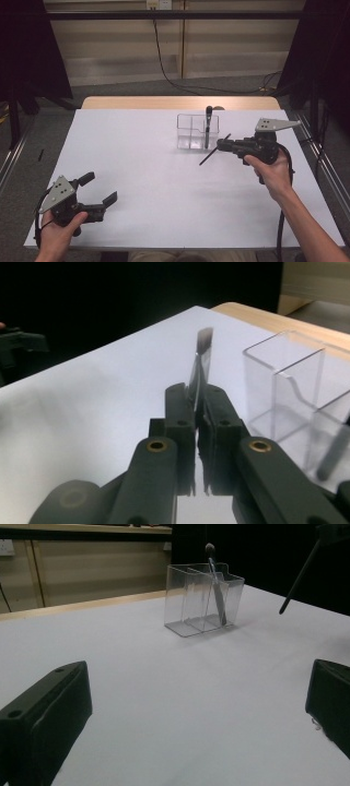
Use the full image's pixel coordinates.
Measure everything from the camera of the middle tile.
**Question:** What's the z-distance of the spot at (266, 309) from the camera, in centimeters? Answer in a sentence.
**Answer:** The depth of the spot at (266, 309) is 128.7 centimeters.

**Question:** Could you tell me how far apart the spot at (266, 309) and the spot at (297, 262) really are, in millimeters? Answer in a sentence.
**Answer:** Going straight from the spot at (266, 309) to the spot at (297, 262) covers 408 millimeters.

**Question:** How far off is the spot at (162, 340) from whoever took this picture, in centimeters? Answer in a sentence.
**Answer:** The spot at (162, 340) lies at roughly 52.8 centimeters from the camera.

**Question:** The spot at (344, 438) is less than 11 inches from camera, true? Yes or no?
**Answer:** yes

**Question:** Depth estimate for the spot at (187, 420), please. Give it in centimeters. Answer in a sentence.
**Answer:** The spot at (187, 420) sits 8.1 centimeters from the camera.

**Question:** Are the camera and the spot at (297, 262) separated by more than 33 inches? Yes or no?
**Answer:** yes

